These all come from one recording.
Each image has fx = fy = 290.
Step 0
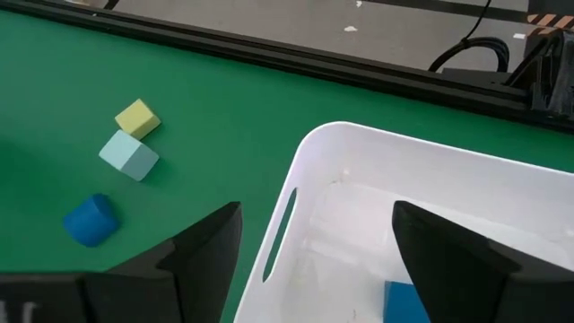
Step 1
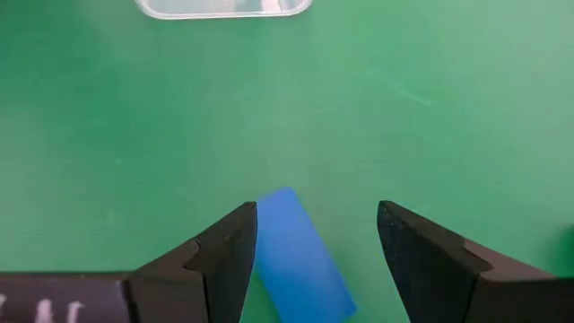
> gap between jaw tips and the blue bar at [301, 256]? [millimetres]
The Euclidean distance from the gripper fingertips to the blue bar at [301, 256] is 27 millimetres.
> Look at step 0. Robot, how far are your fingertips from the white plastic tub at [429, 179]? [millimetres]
The distance separating the white plastic tub at [429, 179] from the fingertips is 109 millimetres.
